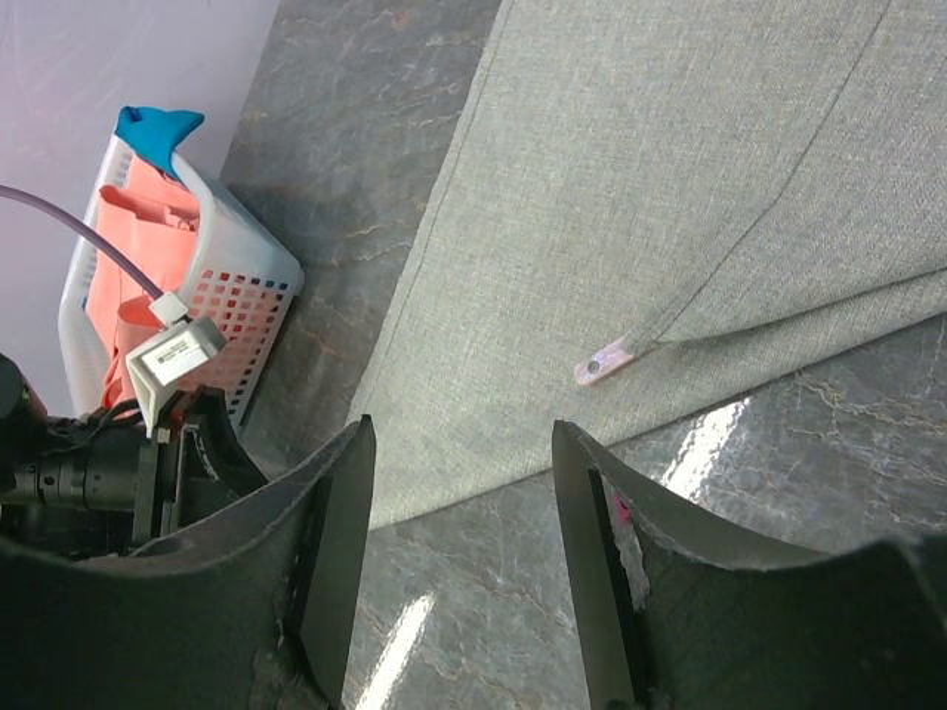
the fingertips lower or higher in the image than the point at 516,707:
higher
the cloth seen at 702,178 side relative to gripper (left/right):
right
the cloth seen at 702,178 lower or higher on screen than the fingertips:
higher
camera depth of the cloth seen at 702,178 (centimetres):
26.2
